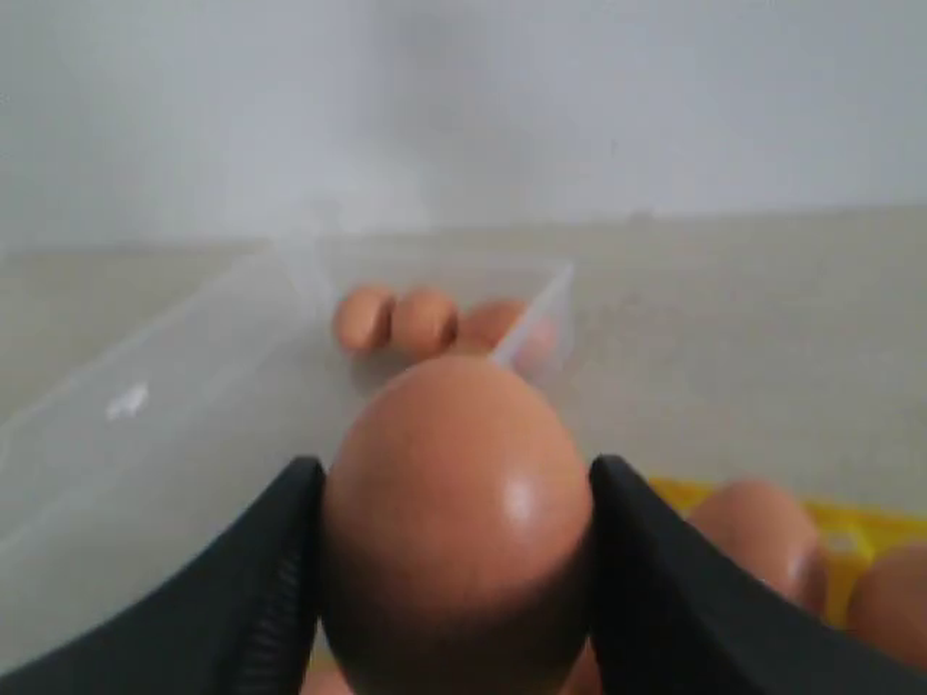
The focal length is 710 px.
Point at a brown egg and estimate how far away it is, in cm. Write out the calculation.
Pixel: (458, 498)
Edges: (322, 524), (590, 524)
Size in pixels = 590 - 322 = 268 px
True size ~ 3.8 cm
Depth = focal length * true size / size in pixels = 710 * 3.8 / 268 = 10.1 cm
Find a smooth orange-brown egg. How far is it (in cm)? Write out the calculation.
Pixel: (426, 312)
Edges: (393, 323), (456, 323)
Size in pixels = 456 - 393 = 63 px
True size ~ 3.9 cm
Depth = focal length * true size / size in pixels = 710 * 3.9 / 63 = 44.0 cm
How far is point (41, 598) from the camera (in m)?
0.347
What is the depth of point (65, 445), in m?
0.415
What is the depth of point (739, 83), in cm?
47.6
